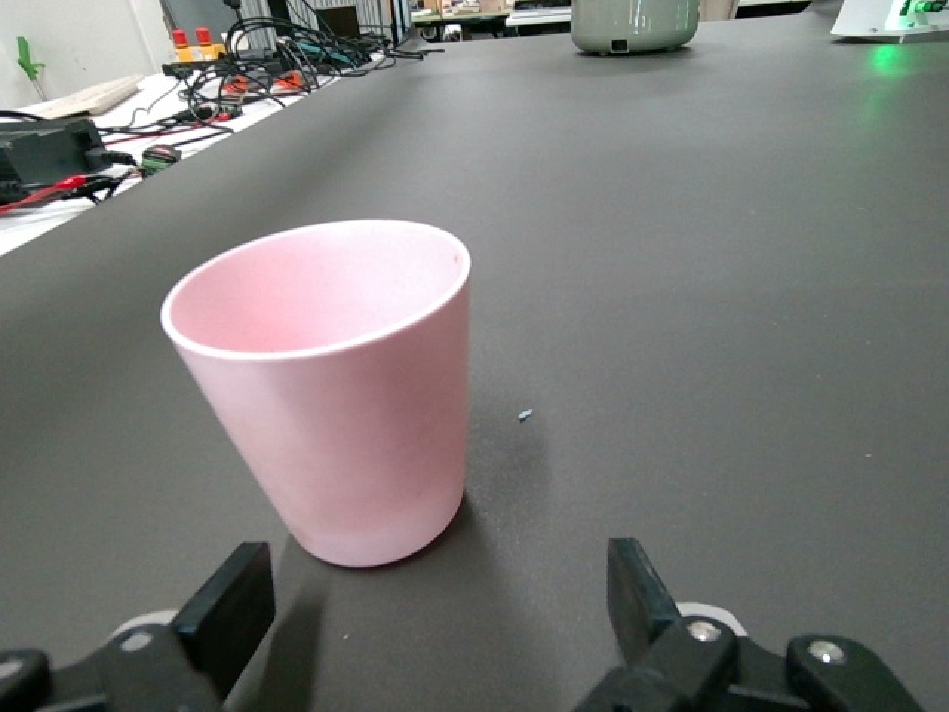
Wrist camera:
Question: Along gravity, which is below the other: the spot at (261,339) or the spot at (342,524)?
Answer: spot at (342,524)

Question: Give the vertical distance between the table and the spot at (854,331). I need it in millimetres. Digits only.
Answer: 0

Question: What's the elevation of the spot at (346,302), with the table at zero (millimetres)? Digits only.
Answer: 56

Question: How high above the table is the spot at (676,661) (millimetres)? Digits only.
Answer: 40

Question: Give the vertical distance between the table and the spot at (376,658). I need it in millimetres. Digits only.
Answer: 0

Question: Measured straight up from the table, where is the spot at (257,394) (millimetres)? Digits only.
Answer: 71

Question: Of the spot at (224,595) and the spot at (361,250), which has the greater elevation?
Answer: spot at (361,250)

